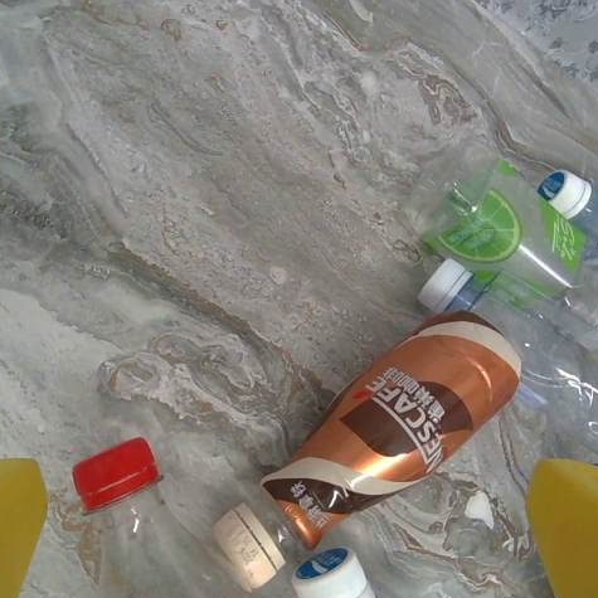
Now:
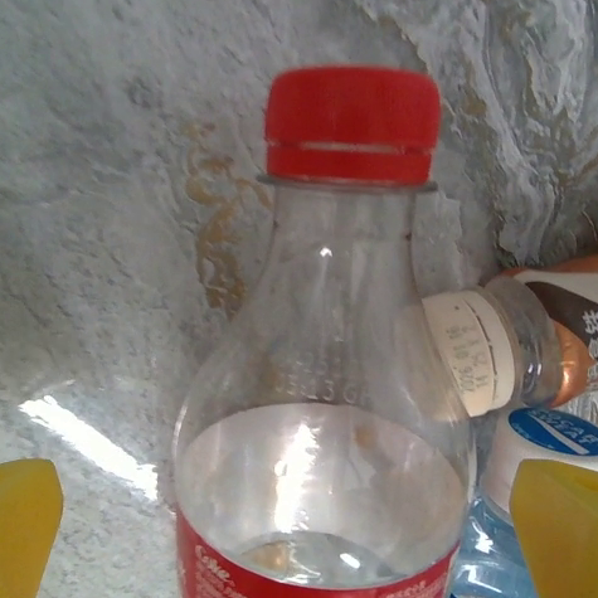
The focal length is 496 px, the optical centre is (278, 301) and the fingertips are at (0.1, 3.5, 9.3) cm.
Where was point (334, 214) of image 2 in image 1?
[128, 509]
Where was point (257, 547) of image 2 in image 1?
out of view
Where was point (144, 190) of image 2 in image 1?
[39, 540]
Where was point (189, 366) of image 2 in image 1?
out of view
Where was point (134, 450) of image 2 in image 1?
out of view
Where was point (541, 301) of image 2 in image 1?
[269, 492]
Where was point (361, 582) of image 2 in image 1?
out of view
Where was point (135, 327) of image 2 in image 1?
out of view
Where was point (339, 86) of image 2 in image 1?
[96, 464]
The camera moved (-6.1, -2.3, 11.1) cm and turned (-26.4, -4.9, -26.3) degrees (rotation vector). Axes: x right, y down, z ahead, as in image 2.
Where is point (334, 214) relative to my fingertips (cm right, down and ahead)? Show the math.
In image 1: (128, 509)
Lens distortion: small
With the camera's turn undone = (128, 509) rotated by (26.4, 4.9, 26.3) degrees = (158, 204)
Shift in x = 158 − 334 = -176 px
Pixels from centre = 158 − 278 = -120 px
Depth = (focal length × move right − pixels from centre × move ahead) / shift = (496 × (-6.1) − (-120) × 11.1) / (-176) = (-3025.6 − (-1332)) / (-176) = -1693.6 / (-176) = 9.6 cm
Right of the camera = (x − centre x) × depth / focal length = (334 − 278) × 9.6 / 496 = 1.1 cm
Down from the camera = (y − centre y) × depth / focal length = (214 − 301) × 9.6 / 496 = -1.7 cm
Offset = (right, down, depth) − fingertips = (1.1, -1.7, 9.6) − (0.1, 3.5, 9.3) = (1.0, -5.2, 0.3) cm
Between the fingers? no
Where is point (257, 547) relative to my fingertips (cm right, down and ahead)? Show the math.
In image 1: out of view, so can't triangulate
Depth by eye ≈ 8.3 cm
Right of the camera = (x − centre x) × depth / focal length = (257 − 278) × 8.3 / 496 = -0.4 cm
Down from the camera = (y − centre y) × depth / focal length = (547 − 301) × 8.3 / 496 = 4.1 cm
Offset = (right, down, depth) − fingertips = (-0.4, 4.1, 8.3) − (0.1, 3.5, 9.3) = (-0.5, 0.6, -1.0) cm
Between the fingers? yes
